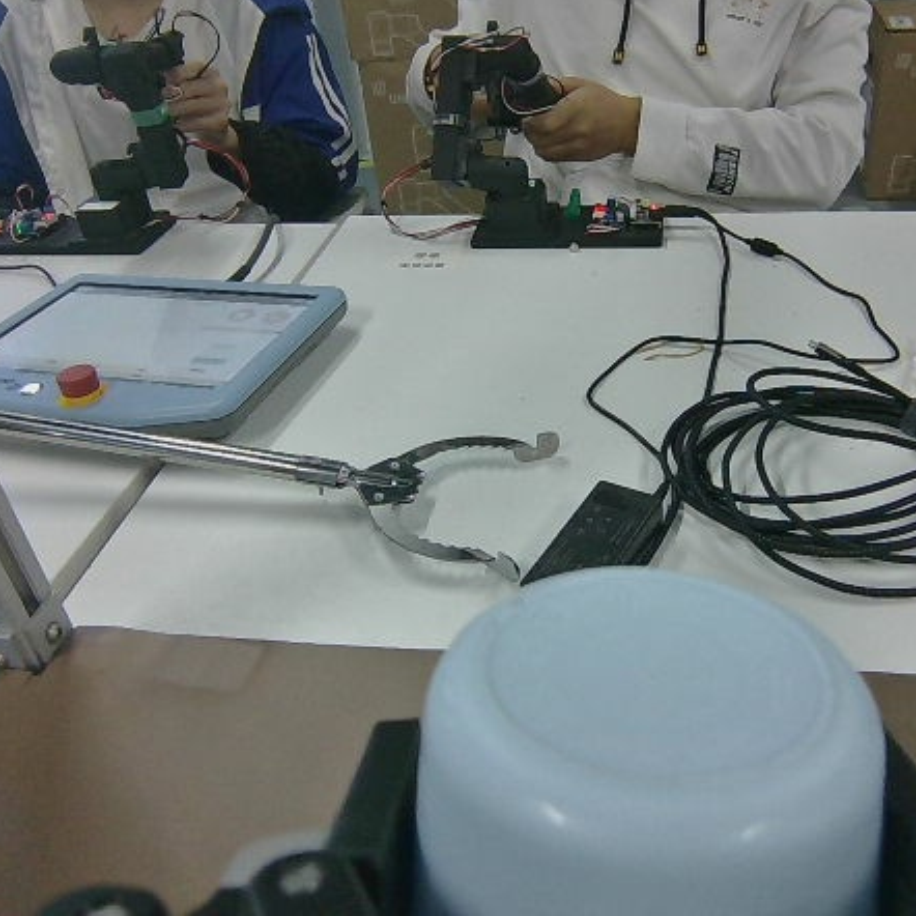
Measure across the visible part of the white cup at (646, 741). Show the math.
True size ≈ 5.6 cm
Endpoints: (423, 741), (883, 741)
Size in pixels = 883 - 423 = 460 px
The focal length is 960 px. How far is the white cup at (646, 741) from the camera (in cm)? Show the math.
Depth = focal length * true size / size in pixels = 960 * 5.6 / 460 = 11.7 cm
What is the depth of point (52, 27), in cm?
128.8
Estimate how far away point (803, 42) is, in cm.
123.4
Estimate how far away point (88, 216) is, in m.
1.034
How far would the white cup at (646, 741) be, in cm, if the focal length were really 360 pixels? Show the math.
Depth = focal length * true size / size in pixels = 360 * 5.6 / 460 = 4.4 cm
